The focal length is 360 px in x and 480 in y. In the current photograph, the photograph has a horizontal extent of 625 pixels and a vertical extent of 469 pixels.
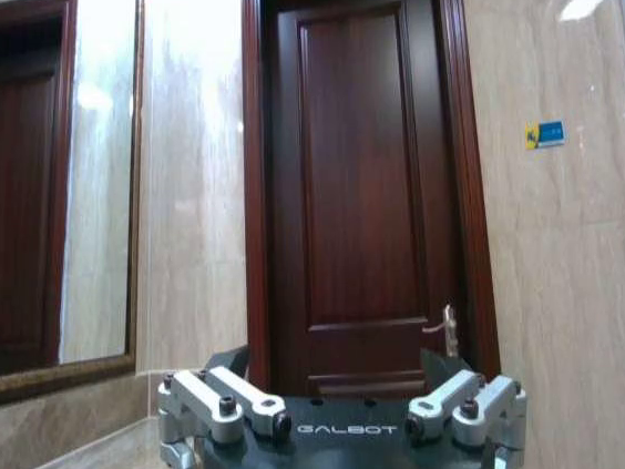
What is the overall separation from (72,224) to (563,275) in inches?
69.67

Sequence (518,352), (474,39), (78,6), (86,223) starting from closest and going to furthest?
1. (518,352)
2. (474,39)
3. (86,223)
4. (78,6)

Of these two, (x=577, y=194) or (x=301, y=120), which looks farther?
(x=301, y=120)

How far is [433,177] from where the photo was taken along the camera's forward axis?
1.345 metres

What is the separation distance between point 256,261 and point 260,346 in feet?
0.736

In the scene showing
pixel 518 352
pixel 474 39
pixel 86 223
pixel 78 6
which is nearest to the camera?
pixel 518 352

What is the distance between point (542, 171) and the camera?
118.4 cm

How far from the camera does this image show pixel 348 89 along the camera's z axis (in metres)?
1.442

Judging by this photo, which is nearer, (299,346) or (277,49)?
(299,346)

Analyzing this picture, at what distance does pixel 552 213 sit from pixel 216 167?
46.73 inches

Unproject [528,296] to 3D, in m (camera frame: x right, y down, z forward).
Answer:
(0.700, 0.151, 1.147)

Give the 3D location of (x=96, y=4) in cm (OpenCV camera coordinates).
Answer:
(-90.3, -72.2, 152.1)

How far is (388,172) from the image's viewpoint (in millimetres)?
1377

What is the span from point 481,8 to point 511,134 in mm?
375

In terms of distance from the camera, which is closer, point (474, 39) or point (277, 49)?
point (474, 39)

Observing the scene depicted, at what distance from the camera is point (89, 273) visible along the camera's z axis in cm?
137.5

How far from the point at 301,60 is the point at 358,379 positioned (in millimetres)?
973

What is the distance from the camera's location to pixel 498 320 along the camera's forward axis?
1.156 meters

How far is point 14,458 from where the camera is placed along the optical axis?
795mm

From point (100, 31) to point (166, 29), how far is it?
27.3 cm

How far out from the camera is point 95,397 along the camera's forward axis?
1034mm

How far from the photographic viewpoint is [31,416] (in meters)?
0.835

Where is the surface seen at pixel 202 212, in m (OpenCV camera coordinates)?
(-0.417, -0.063, 1.378)
